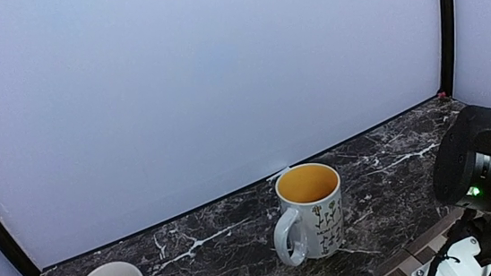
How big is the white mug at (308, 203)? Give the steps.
Real span ≈ 13.8 cm
Endpoints: (308, 163), (308, 257)
Span in pixels = 257 − 163 = 94 px
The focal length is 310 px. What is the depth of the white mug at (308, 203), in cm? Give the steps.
Depth = focal length × real span / span in pixels = 310 × 13.8 / 94 = 45.5 cm
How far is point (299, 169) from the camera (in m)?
0.443
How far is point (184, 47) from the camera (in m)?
0.489
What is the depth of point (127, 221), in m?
0.547
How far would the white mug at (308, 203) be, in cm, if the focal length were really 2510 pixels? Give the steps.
Depth = focal length × real span / span in pixels = 2510 × 13.8 / 94 = 368.5 cm
